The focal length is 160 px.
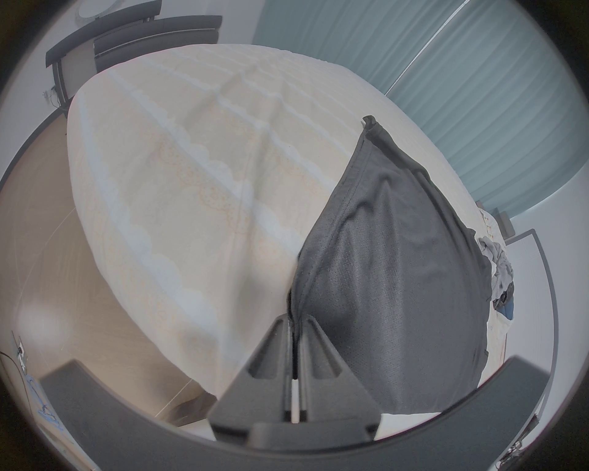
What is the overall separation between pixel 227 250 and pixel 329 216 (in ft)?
0.267

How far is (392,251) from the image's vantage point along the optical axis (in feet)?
0.468

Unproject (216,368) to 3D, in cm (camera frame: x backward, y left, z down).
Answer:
(-6.8, 4.3, 7.5)

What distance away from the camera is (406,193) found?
198 millimetres

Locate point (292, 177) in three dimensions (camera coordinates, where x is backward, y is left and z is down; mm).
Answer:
(-136, 0, -52)

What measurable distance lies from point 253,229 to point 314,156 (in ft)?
0.356

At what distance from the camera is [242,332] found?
0.080 meters

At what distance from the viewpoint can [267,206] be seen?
11.5 centimetres

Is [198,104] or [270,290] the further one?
[198,104]

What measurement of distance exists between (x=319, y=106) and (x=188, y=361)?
0.338m

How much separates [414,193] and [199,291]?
296 millimetres

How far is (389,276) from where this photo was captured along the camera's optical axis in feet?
0.431

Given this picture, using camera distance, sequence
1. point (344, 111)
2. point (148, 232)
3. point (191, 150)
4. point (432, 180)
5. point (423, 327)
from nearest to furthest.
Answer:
1. point (148, 232)
2. point (191, 150)
3. point (423, 327)
4. point (344, 111)
5. point (432, 180)

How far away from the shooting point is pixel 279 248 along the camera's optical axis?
0.350 feet

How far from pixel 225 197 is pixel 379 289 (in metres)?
0.144

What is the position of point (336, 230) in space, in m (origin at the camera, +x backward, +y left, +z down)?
(-0.124, -0.034, -0.004)

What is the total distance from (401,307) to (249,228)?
0.499 ft

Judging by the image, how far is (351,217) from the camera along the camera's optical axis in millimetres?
137

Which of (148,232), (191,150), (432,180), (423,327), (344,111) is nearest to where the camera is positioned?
(148,232)

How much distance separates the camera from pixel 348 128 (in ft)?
0.727

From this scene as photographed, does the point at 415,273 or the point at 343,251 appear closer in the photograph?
the point at 343,251

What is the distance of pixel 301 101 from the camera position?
20.3cm
